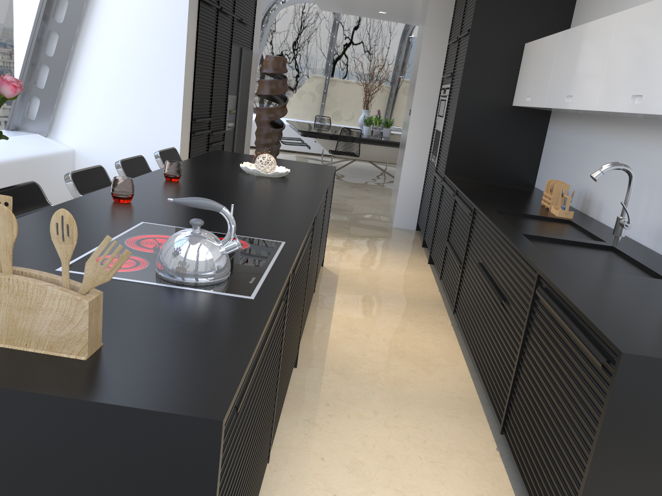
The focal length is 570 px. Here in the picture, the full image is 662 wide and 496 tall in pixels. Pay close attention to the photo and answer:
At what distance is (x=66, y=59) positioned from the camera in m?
4.97

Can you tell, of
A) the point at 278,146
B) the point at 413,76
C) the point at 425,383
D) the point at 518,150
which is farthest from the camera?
the point at 278,146

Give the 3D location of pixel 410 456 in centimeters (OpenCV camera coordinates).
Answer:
(34, 88, 242)

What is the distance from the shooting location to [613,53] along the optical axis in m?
3.03

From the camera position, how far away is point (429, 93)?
635 cm

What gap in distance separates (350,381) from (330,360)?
9.5 inches

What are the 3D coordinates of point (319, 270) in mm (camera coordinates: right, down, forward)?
(-87, 171, 4387)

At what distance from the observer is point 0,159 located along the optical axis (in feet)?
14.0

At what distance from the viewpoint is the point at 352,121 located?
13400 millimetres

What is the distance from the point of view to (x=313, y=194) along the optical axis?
10.8 feet

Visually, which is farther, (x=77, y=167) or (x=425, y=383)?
(x=77, y=167)

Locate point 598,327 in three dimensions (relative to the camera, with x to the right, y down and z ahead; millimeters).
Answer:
(805, 240, 1726)

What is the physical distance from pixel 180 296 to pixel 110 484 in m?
0.57

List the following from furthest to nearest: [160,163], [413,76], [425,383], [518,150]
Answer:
[413,76], [518,150], [160,163], [425,383]

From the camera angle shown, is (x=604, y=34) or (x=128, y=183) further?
(x=604, y=34)

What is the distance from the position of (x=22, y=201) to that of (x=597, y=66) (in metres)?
3.06

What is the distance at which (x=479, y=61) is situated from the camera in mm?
4901

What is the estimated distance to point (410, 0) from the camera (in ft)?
28.4

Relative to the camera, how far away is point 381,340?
11.7 ft

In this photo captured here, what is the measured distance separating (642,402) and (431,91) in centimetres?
523

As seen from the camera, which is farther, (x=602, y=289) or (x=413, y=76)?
(x=413, y=76)

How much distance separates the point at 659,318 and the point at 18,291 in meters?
1.87

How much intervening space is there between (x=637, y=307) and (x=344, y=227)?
453 centimetres
